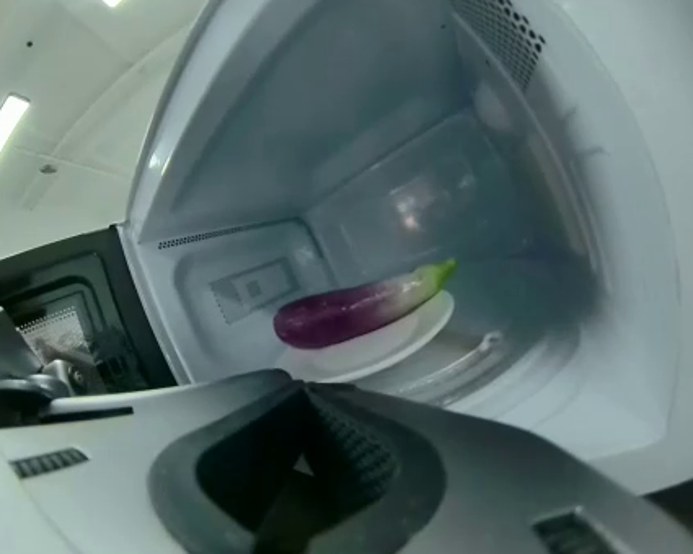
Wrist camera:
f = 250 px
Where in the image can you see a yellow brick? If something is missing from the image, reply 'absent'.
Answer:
absent
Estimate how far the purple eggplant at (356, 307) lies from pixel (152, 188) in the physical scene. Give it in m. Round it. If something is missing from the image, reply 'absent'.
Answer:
0.17 metres
